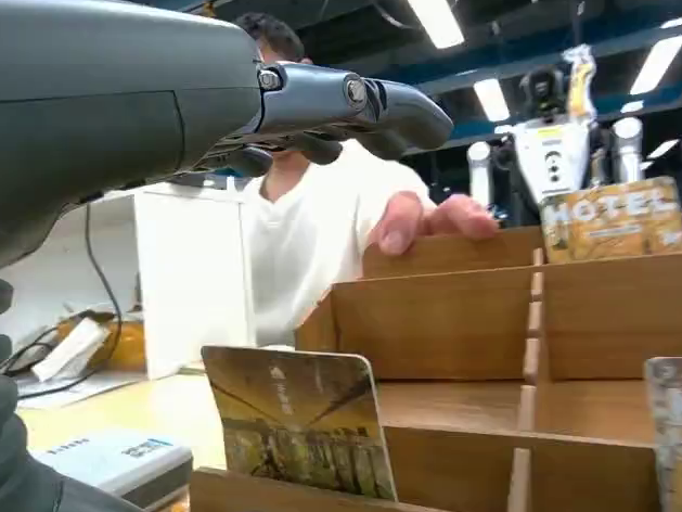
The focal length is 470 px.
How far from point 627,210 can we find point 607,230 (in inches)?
0.47

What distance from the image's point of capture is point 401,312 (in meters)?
0.241

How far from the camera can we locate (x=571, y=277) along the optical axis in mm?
207

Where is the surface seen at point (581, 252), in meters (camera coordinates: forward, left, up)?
(0.217, -0.108, 0.002)

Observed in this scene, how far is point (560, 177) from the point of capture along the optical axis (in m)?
1.888

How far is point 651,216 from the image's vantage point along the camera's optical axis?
8.32 inches

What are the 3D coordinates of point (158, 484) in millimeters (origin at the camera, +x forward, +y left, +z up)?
(247, 98, -123)

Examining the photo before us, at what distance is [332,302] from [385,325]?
0.032 m

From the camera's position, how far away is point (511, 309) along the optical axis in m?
0.220

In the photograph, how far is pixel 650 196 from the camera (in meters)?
0.213

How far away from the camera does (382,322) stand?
0.246 m

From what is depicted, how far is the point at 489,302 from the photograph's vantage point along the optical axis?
0.732 feet

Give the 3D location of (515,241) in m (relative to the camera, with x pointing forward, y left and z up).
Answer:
(0.249, -0.090, 0.008)

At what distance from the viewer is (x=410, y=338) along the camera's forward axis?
0.241 metres
